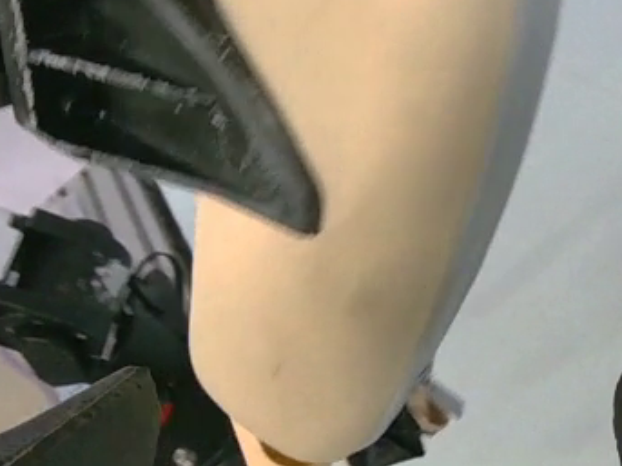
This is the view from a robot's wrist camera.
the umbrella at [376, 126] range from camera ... 16 cm
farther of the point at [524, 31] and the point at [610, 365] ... the point at [610, 365]
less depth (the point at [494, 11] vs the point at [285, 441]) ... the point at [494, 11]
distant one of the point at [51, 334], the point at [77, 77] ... the point at [51, 334]
